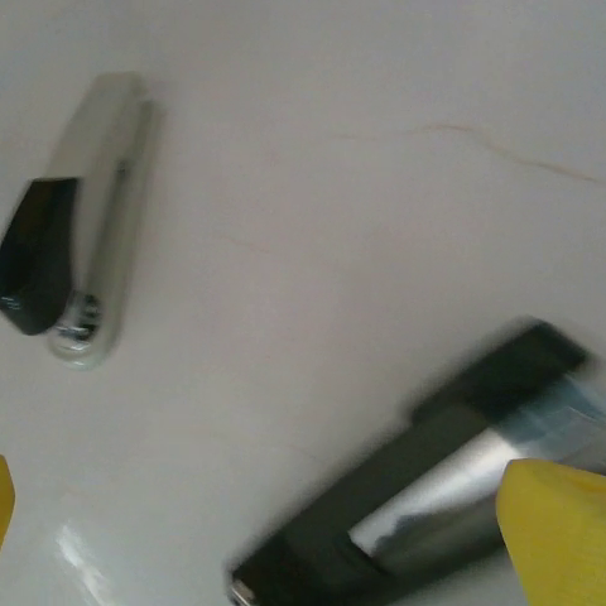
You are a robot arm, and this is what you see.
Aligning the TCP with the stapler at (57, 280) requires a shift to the left.
